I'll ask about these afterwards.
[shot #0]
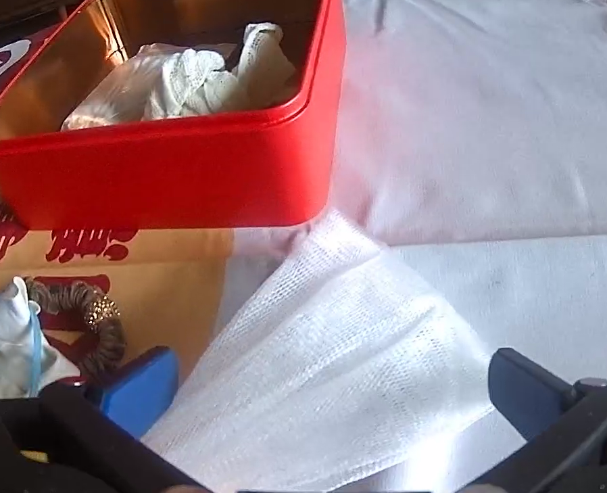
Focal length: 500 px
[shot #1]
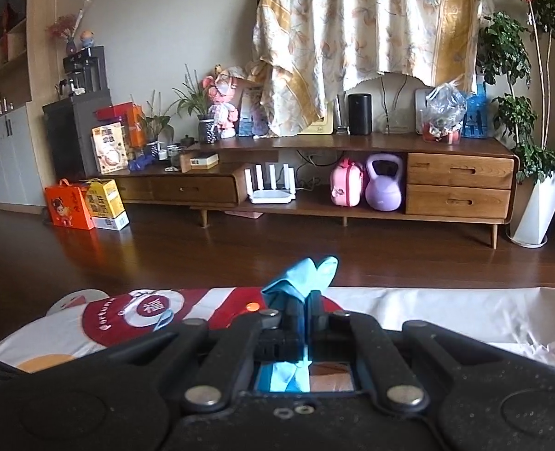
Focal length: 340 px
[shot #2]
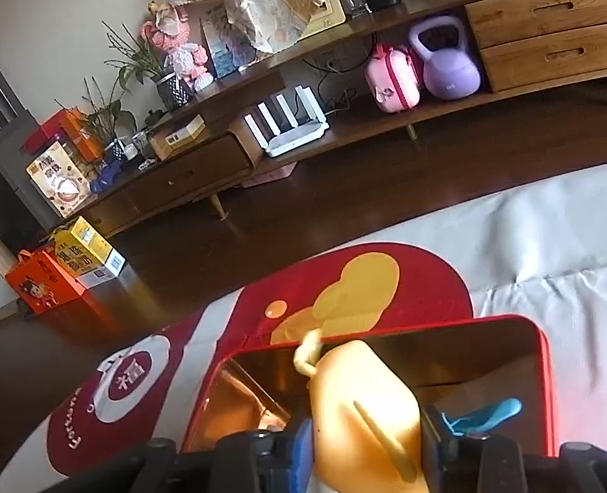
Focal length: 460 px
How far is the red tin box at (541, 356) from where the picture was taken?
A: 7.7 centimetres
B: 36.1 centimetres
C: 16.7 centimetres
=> C: 16.7 centimetres
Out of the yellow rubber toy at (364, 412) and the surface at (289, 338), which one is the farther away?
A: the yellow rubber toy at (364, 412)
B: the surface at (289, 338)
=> B: the surface at (289, 338)
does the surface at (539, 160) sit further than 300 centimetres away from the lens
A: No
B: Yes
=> A: No
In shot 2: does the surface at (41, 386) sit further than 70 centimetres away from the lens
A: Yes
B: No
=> A: Yes
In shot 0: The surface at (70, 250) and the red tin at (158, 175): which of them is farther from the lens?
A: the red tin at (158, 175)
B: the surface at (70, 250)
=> B: the surface at (70, 250)
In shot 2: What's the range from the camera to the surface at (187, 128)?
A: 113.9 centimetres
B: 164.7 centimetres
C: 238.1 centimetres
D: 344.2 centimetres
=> B: 164.7 centimetres
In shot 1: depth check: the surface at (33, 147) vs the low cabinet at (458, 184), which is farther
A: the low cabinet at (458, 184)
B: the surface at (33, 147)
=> B: the surface at (33, 147)
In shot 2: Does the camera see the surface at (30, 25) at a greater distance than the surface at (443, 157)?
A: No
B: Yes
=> B: Yes
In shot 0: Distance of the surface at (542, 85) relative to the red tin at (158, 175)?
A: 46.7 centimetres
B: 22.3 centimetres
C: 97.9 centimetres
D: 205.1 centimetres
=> B: 22.3 centimetres
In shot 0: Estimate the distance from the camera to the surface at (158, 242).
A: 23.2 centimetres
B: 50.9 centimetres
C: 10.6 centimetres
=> A: 23.2 centimetres
